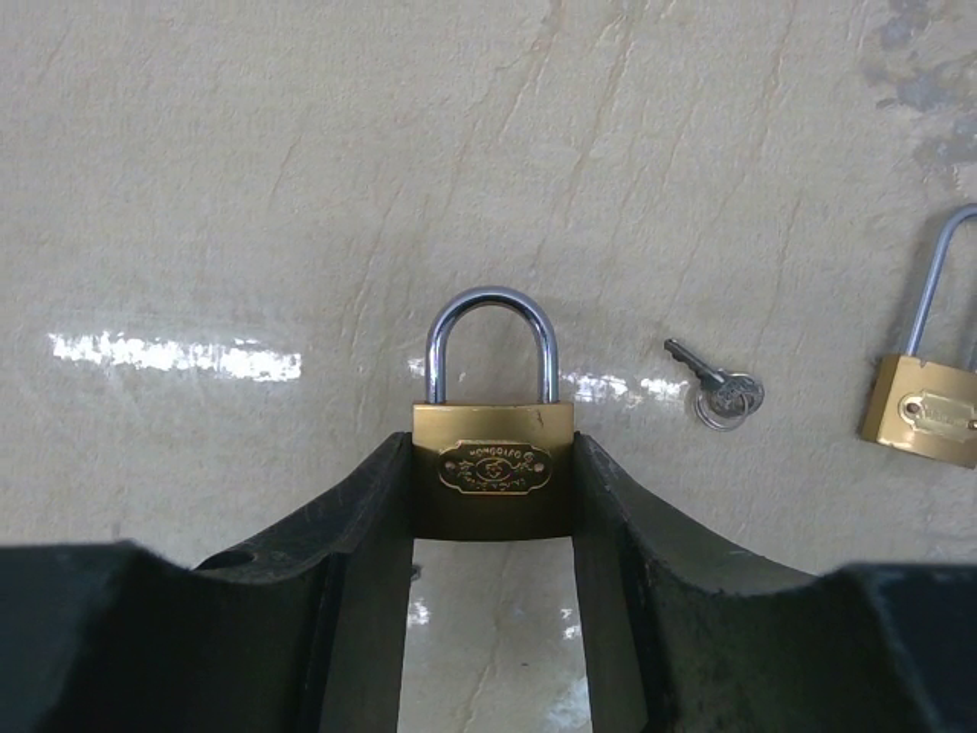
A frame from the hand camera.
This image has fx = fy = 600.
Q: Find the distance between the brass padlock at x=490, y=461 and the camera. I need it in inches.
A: 5.1 in
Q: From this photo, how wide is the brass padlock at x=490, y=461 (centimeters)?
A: 3.5 cm
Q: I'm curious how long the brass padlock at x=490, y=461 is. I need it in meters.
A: 0.060 m
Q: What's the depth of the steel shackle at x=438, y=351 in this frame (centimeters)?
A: 14.4 cm
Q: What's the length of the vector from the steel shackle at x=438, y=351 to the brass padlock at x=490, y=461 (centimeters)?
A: 3.1 cm
